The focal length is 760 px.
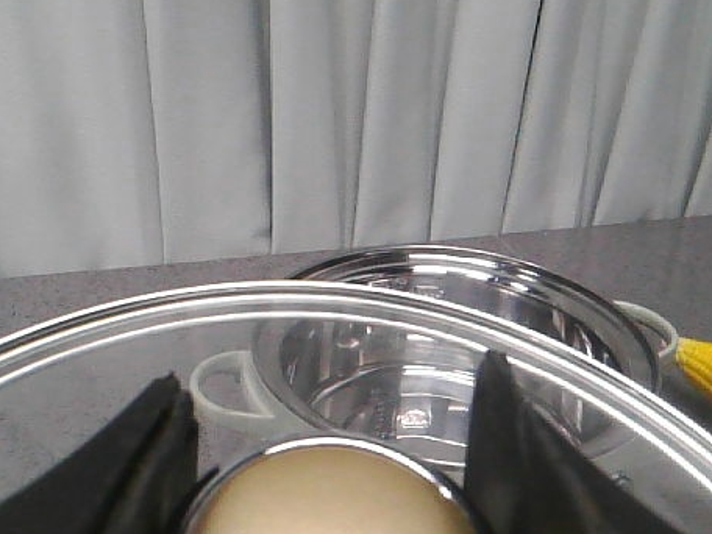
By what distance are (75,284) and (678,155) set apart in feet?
2.370

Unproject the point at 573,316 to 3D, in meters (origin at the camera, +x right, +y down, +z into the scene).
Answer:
(0.143, 0.032, 0.505)

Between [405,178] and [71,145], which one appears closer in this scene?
[71,145]

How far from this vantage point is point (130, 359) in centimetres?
61.2

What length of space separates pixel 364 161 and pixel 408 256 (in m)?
0.296

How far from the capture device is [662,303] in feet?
2.591

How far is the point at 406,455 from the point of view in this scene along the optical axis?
10.6 cm

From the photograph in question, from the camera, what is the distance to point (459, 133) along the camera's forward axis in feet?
2.770

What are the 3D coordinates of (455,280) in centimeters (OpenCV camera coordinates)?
(7.2, 1.0, 55.4)

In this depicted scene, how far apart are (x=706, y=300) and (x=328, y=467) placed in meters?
0.784

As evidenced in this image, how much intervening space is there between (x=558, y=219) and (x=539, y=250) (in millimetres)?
82

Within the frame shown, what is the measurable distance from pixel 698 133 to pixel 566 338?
1.868 ft

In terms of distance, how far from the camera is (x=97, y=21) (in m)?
0.681

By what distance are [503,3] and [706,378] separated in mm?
423

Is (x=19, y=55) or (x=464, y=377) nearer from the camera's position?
(x=464, y=377)

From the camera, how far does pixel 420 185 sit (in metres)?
0.874

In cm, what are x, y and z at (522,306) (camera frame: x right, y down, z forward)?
(11.5, 2.8, 53.2)

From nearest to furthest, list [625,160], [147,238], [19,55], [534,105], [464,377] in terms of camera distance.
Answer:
[464,377] → [19,55] → [147,238] → [534,105] → [625,160]

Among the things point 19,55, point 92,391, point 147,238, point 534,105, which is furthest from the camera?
point 534,105

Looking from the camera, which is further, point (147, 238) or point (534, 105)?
point (534, 105)

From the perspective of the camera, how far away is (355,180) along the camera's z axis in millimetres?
843

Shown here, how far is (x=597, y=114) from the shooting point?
2.937 feet

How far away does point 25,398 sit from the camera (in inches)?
22.95
